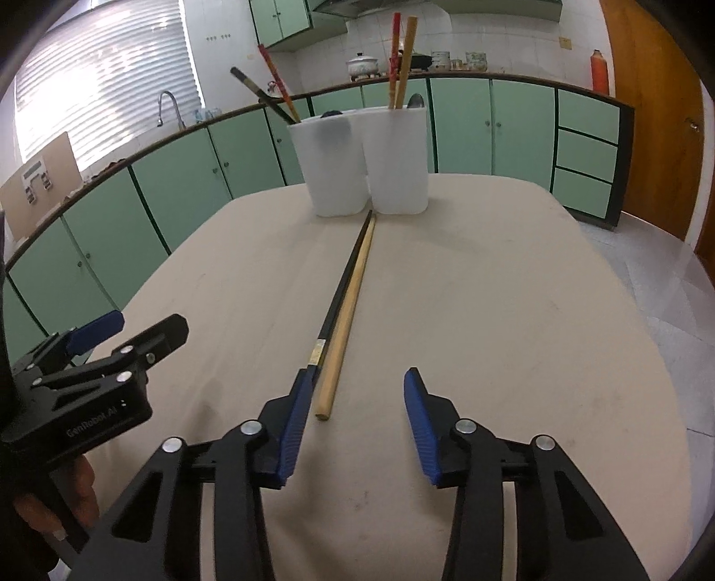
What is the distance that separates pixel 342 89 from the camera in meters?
1.43

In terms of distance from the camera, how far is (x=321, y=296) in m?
0.21

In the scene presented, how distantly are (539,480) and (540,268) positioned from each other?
0.19 metres

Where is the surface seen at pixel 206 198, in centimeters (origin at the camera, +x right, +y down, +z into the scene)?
(-84.3, -59.1, 128.4)

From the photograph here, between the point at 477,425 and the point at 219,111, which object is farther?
the point at 219,111

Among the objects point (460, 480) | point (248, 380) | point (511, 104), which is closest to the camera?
point (460, 480)

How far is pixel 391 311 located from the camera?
7.34 inches

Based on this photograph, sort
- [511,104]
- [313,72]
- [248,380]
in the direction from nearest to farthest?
[248,380], [511,104], [313,72]

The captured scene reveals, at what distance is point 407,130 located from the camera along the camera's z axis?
0.730 ft

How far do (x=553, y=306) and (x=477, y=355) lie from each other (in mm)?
77

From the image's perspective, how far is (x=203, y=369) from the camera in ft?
0.57

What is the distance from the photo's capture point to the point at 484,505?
0.05 m

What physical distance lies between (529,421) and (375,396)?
3.33 inches

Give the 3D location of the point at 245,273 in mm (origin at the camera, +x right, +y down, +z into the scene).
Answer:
(-112, -31, 257)

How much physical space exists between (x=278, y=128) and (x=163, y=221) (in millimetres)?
970

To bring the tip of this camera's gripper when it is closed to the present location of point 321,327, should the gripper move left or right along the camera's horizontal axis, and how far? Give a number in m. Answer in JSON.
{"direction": "left", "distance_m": 0.025}

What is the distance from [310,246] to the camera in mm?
273

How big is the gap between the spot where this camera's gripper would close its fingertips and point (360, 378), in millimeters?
22

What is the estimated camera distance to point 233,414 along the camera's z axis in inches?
5.65

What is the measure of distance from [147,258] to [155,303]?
4.140 ft

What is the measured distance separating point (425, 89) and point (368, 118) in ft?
4.85

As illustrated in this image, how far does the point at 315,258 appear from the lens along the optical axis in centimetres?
25.4

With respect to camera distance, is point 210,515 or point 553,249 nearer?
point 210,515

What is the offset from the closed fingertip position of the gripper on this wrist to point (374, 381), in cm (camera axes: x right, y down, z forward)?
(0.8, 0.6, 1.9)

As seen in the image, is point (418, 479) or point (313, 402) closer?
point (418, 479)

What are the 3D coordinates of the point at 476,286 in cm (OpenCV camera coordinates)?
(8.8, -1.3, 19.0)

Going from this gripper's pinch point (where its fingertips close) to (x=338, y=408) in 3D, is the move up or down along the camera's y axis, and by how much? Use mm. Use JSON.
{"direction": "down", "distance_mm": 19}
